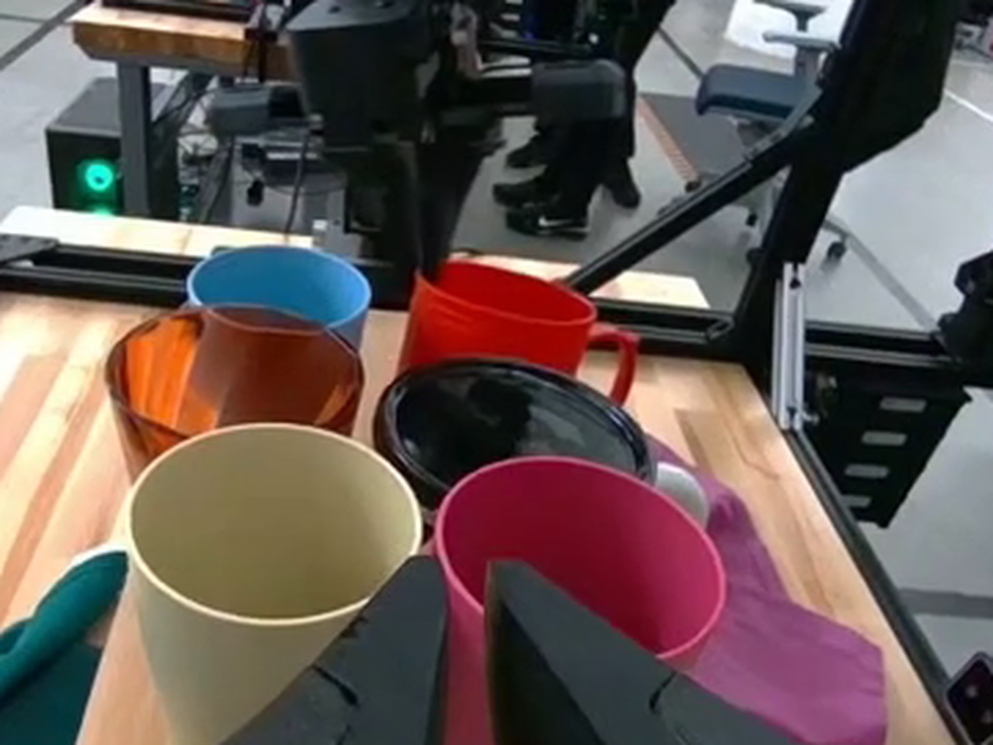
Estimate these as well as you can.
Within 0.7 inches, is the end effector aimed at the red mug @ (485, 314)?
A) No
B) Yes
A) No
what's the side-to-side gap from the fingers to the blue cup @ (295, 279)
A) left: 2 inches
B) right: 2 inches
A) left: 2 inches
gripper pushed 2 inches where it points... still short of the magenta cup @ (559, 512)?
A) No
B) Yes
B) Yes
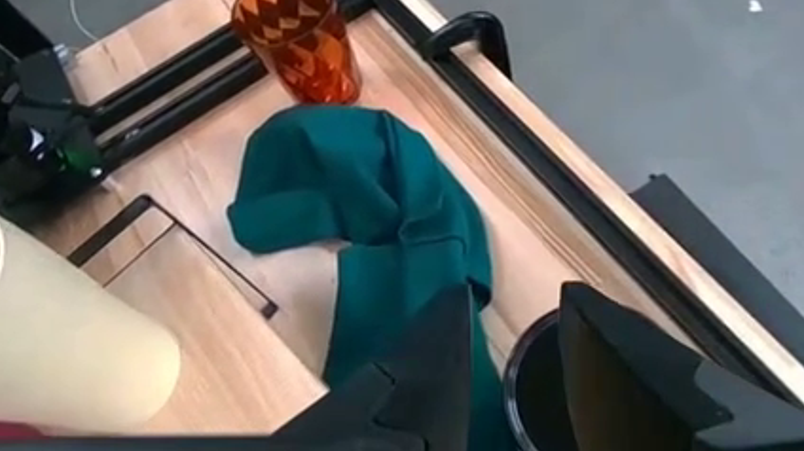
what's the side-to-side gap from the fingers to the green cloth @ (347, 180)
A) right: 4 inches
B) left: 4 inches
B) left: 4 inches
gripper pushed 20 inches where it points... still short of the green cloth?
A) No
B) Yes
A) No
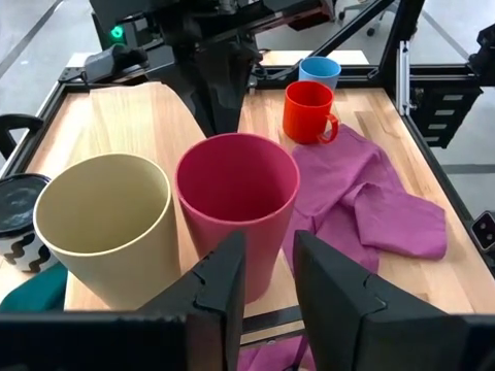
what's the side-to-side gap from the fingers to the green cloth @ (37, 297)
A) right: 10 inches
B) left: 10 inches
B) left: 10 inches
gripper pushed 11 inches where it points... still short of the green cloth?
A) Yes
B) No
B) No
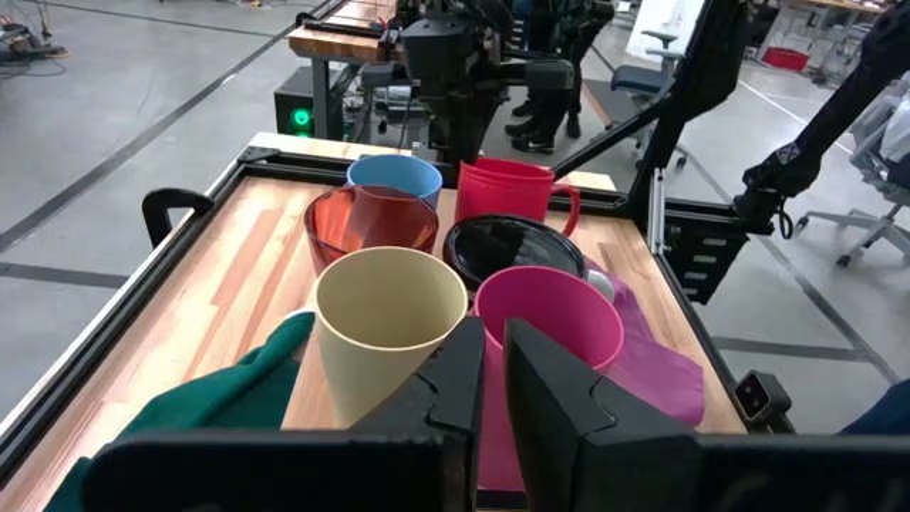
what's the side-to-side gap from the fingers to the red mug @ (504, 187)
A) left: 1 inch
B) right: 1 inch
B) right: 1 inch
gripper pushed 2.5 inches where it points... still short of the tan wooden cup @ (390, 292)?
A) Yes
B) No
A) Yes
